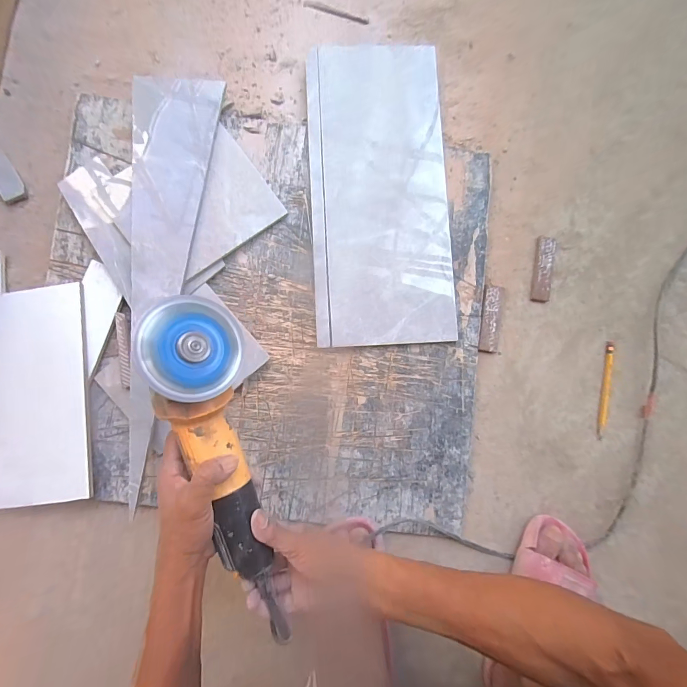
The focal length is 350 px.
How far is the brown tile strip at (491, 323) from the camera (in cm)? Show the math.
Endpoints: (495, 286), (487, 353)
True size ≈ 9.9 cm
Size in the image = sqrt((495 - 487)^2 + (353 - 286)^2) = 67 px
Depth = focal length * true size / size in the image = 350 * 9.9 / 67 = 51.7 cm
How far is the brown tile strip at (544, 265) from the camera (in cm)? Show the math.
Endpoints: (547, 237), (540, 303)
True size ≈ 9.9 cm
Size in the image = sqrt((547 - 540)^2 + (303 - 237)^2) = 66 px
Depth = focal length * true size / size in the image = 350 * 9.9 / 66 = 52.5 cm
